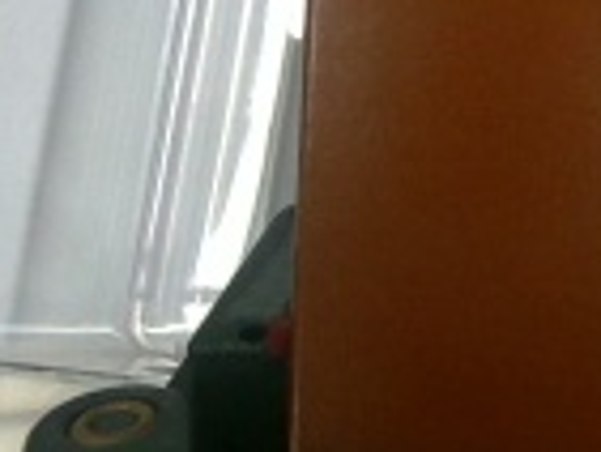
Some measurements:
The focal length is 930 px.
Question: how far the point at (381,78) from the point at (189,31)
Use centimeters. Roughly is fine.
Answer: The distance from the point at (381,78) to the point at (189,31) is 19 centimeters.

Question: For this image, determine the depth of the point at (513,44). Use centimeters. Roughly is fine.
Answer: The point at (513,44) lies at roughly 7 centimeters from the camera.

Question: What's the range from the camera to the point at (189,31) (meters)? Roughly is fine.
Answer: The camera sees the point at (189,31) at a depth of 0.26 meters.

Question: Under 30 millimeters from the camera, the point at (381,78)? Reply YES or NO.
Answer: NO.

